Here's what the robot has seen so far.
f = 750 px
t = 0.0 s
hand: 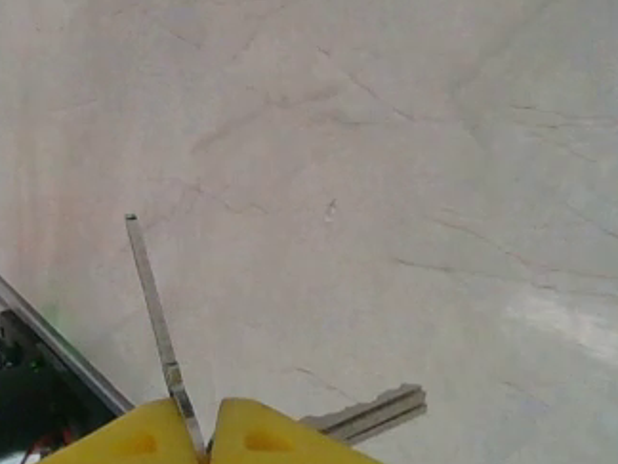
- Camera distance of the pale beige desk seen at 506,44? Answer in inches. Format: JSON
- {"value_in": 8.7}
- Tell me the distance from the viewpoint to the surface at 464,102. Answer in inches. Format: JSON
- {"value_in": 9.3}
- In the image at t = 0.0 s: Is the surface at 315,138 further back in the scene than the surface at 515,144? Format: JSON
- {"value": true}
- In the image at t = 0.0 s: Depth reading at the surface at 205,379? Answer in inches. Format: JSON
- {"value_in": 14.9}
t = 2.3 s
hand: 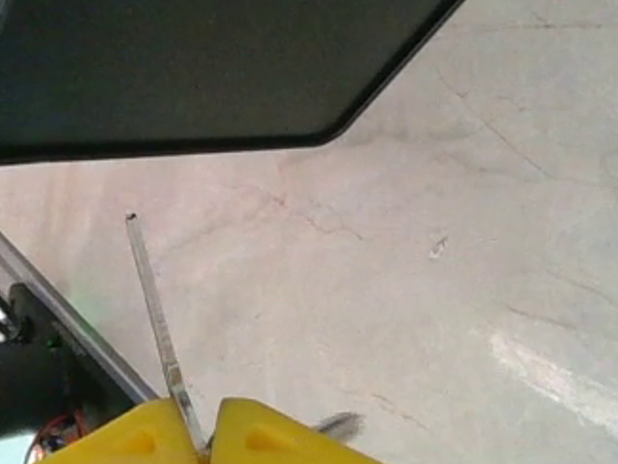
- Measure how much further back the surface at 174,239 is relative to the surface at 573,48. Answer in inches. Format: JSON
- {"value_in": 6.8}
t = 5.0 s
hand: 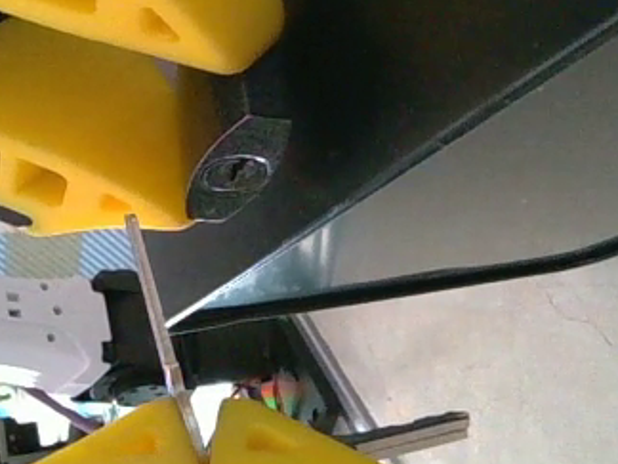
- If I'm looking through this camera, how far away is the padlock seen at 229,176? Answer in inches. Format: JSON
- {"value_in": 4.7}
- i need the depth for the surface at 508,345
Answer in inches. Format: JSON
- {"value_in": 13.8}
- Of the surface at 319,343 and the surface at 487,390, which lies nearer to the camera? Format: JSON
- {"value": "surface at 487,390"}
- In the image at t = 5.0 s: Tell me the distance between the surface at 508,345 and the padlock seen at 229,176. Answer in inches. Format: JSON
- {"value_in": 10.1}
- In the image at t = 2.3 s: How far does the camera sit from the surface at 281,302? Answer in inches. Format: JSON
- {"value_in": 14.5}
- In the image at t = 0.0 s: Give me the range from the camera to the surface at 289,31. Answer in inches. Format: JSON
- {"value_in": 11.3}
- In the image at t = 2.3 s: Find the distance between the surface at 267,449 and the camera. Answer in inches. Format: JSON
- {"value_in": 3.2}
